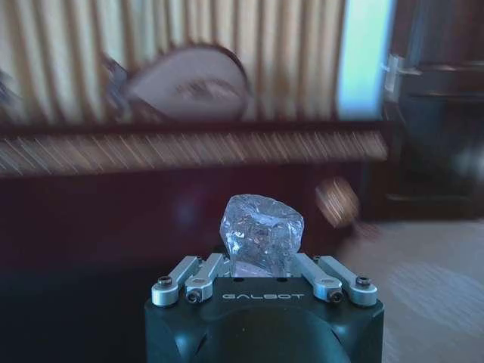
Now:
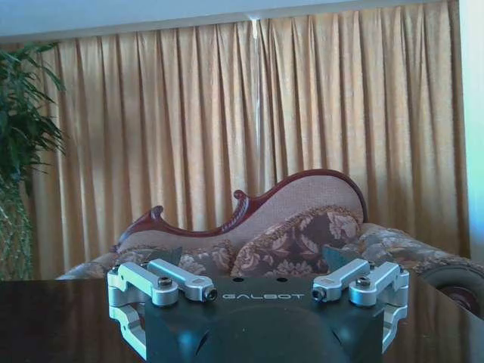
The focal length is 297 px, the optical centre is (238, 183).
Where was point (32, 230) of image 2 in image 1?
out of view
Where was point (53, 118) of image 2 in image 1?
out of view
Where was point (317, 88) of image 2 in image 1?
out of view
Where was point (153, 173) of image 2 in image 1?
out of view
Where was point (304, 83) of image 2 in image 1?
out of view
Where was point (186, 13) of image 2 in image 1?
out of view
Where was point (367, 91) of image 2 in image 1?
out of view
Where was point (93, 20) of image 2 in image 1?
out of view
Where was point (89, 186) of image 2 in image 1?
out of view
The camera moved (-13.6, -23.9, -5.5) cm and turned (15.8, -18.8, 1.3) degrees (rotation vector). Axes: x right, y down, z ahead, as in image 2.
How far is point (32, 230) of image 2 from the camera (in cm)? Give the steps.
Match in image 1: out of view, so can't triangulate
Estimated depth ≈ 261.9 cm
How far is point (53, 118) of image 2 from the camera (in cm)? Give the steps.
Match in image 1: out of view, so can't triangulate
Estimated depth ≈ 259.1 cm
